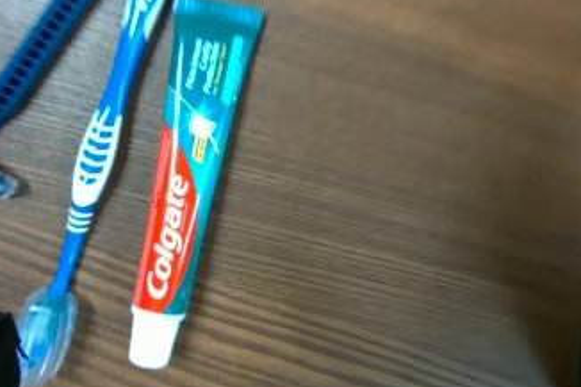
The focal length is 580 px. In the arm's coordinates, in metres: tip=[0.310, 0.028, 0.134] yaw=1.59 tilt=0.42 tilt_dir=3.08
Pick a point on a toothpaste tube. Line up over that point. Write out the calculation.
Toothpaste tube: at (189, 172)
Where the gripper would land: (285, 206)
Gap right in the picture ≈ -0.037 m
Gap up in the picture ≈ 0.016 m
Picture right, in the arm's axes = (cos(yaw), sin(yaw)) = (cos(1.59), sin(1.59)) = (-0.019, 1.000)
Picture up, in the arm's axes = (-sin(yaw), cos(yaw)) = (-1.000, -0.019)
Move = gap right · picture right + gap up · picture up = -0.037 · (-0.019, 1.000) + 0.016 · (-1.000, -0.019) = (-0.015, -0.037) m
Target = tip + move = (0.310, 0.028) + (-0.015, -0.037) = (0.295, -0.009) m
Distance to move = √((-0.015)² + (-0.037)²) = 0.040 m
Lined up already (within 0.02 m)? 0.040 ≥ 0.02, so no
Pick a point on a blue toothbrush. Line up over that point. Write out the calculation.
Blue toothbrush: at (109, 136)
Where the gripper would land: (285, 206)
Gap right in the picture ≈ -0.067 m
Gap up in the picture ≈ 0.028 m
Picture right, in the arm's axes = (cos(yaw), sin(yaw)) = (cos(1.59), sin(1.59)) = (-0.019, 1.000)
Picture up, in the arm's axes = (-sin(yaw), cos(yaw)) = (-1.000, -0.019)
Move = gap right · picture right + gap up · picture up = -0.067 · (-0.019, 1.000) + 0.028 · (-1.000, -0.019) = (-0.027, -0.068) m
Target = tip + move = (0.310, 0.028) + (-0.027, -0.068) = (0.283, -0.040) m
Distance to move = √((-0.027)² + (-0.068)²) = 0.073 m
Lined up already (within 0.02 m)? 0.073 ≥ 0.02, so no
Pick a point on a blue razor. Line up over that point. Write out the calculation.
Blue razor: at (22, 65)
Where the gripper would land: (285, 206)
Gap right in the picture ≈ -0.101 m
Gap up in the picture ≈ 0.056 m
Picture right, in the arm's axes = (cos(yaw), sin(yaw)) = (cos(1.59), sin(1.59)) = (-0.019, 1.000)
Picture up, in the arm's axes = (-sin(yaw), cos(yaw)) = (-1.000, -0.019)
Move = gap right · picture right + gap up · picture up = -0.101 · (-0.019, 1.000) + 0.056 · (-1.000, -0.019) = (-0.054, -0.102) m
Target = tip + move = (0.310, 0.028) + (-0.054, -0.102) = (0.256, -0.074) m
Distance to move = √((-0.054)² + (-0.102)²) = 0.115 m
Lined up already (within 0.02 m)? 0.115 ≥ 0.02, so no
